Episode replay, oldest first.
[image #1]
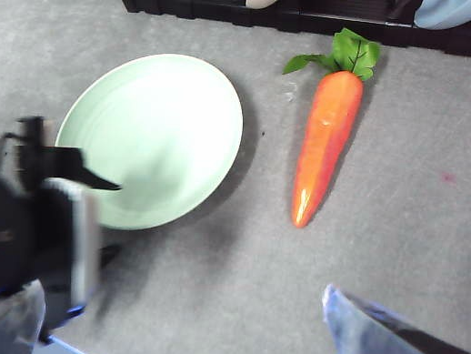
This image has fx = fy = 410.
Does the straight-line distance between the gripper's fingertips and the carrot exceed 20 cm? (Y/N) Y
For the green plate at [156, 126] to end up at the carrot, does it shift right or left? right
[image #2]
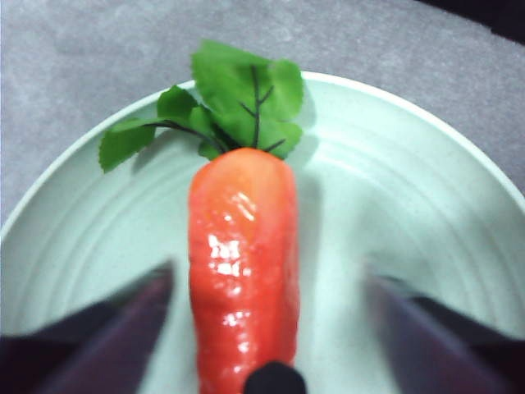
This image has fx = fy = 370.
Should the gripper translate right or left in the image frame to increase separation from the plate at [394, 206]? left
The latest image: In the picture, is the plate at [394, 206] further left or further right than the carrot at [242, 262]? right
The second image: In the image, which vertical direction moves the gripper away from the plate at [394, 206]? down
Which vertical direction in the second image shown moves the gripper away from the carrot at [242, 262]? down
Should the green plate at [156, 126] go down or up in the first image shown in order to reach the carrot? up
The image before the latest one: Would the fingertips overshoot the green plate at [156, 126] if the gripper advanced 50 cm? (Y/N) Y
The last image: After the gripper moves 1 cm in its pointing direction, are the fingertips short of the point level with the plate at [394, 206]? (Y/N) Y
